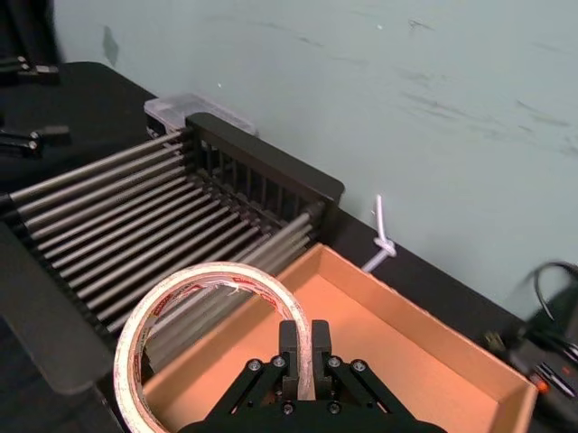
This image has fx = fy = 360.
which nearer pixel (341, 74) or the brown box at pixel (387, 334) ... the brown box at pixel (387, 334)
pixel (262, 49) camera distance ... 43.8 cm
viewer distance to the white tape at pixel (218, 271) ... 18.8 cm
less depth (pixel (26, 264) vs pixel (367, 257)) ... pixel (26, 264)
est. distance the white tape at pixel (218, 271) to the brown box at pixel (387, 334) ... 19.9 cm
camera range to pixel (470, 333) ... 33.0 cm
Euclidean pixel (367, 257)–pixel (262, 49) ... 28.4 cm
